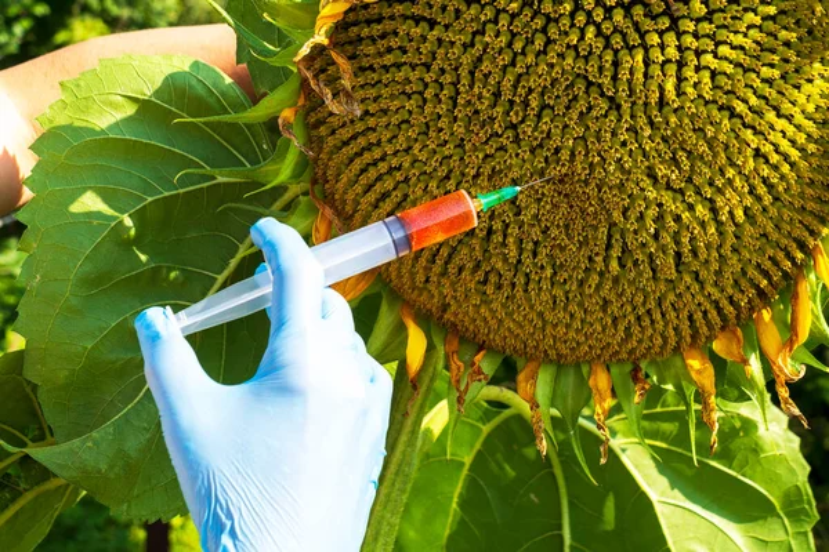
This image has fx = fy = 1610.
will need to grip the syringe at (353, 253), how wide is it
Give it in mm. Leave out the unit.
16
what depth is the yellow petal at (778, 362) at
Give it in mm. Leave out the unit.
712
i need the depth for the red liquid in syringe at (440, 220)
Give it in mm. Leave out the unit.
658
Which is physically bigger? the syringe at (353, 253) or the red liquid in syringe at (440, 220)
syringe
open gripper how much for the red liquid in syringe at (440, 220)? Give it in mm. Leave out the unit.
16
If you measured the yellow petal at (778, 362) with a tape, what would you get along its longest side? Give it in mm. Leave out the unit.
56
